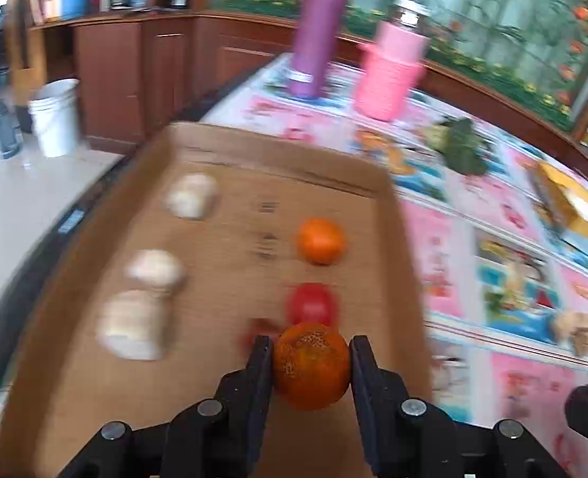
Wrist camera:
Find the distance between the spot at [150, 127] and the camera. I'd estimate 1399 millimeters.
Find the distance between the spot at [162, 9] and the camera. I'd estimate 1094 millimeters.
Find the distance between the cardboard tray at [190, 375] and the camera. I'd estimate 159 millimeters.
Find the distance between the spot at [440, 14] and the camera. I'd estimate 989 millimeters.
Find the distance between the spot at [289, 442] and the camera. I'd estimate 143 millimeters.
Find the distance between the spot at [318, 56] and the camera. I'd estimate 410 millimeters.
